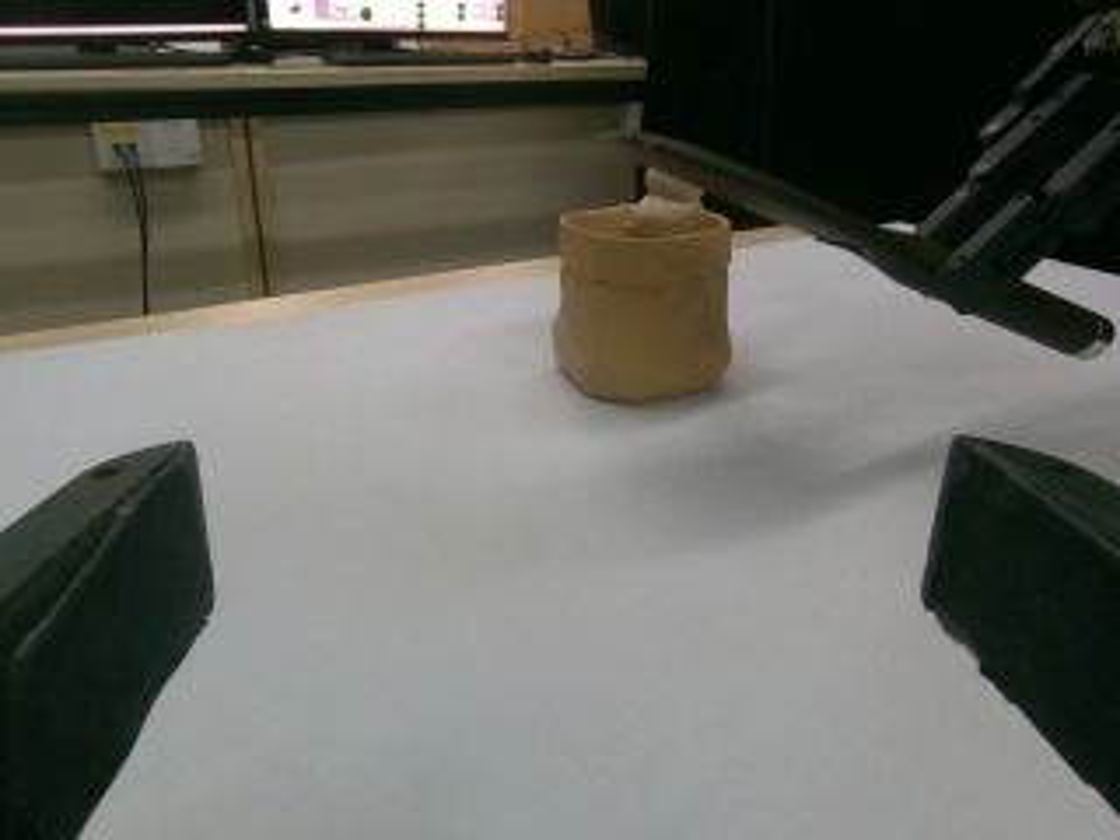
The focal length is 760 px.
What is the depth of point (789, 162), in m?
1.294
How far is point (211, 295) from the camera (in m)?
1.485
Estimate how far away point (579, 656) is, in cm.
21.0
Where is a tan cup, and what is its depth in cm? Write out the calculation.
Pixel: (642, 341)
Opposite edges: (561, 302), (726, 302)
Size in the image = 726 - 561 = 165 px
Physical size ≈ 7.4 cm
Distance = focal length * physical size / size in the image = 760 * 7.4 / 165 = 34.1 cm
